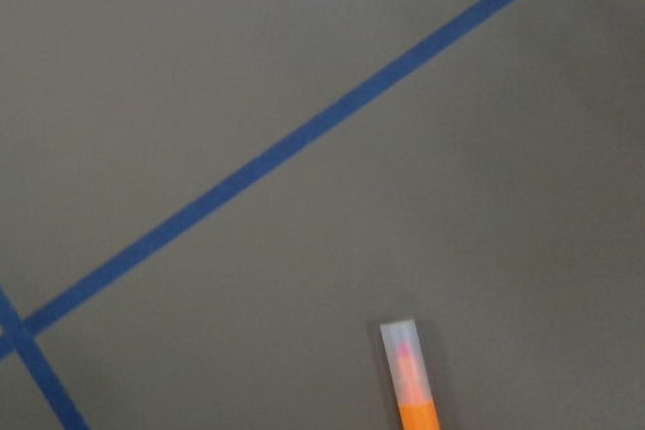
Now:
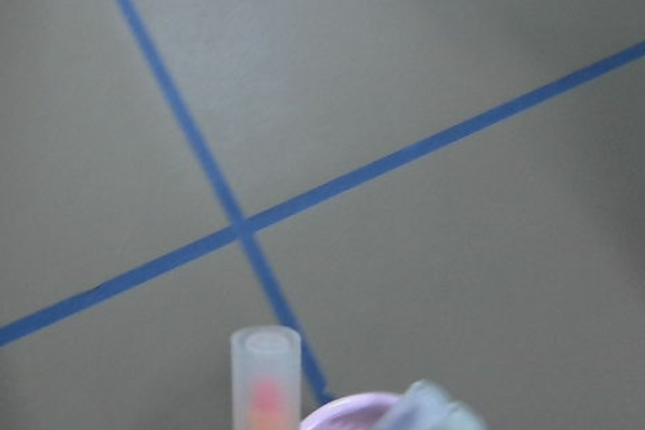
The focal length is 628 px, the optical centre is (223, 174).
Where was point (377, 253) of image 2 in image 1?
out of view
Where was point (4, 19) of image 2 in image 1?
out of view
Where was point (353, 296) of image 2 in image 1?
out of view
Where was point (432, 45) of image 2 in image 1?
out of view
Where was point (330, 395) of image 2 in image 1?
out of view
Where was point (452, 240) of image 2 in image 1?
out of view
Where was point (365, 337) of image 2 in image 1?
out of view
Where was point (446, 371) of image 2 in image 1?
out of view
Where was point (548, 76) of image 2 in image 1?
out of view
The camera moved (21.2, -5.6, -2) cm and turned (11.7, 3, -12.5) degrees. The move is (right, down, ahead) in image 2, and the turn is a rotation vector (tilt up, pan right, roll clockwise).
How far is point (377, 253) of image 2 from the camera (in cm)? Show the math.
Same point in image 1: out of view, so can't triangulate
Depth ≈ 38.1 cm
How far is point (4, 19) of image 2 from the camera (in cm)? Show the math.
Same point in image 1: out of view, so can't triangulate
Depth ≈ 43.7 cm
